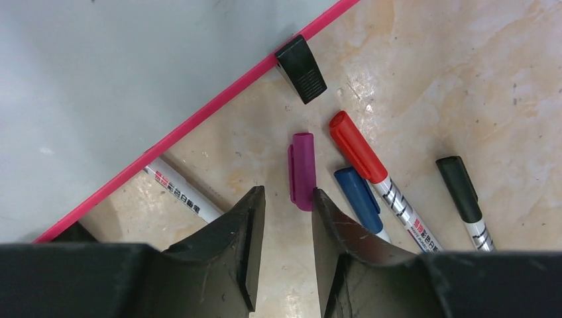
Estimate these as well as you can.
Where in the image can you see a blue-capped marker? column 358, row 192
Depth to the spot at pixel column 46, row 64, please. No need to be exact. 11 cm
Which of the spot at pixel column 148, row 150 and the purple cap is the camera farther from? the purple cap
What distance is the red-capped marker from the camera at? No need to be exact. 15 cm
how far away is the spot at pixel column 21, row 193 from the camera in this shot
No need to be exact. 12 cm
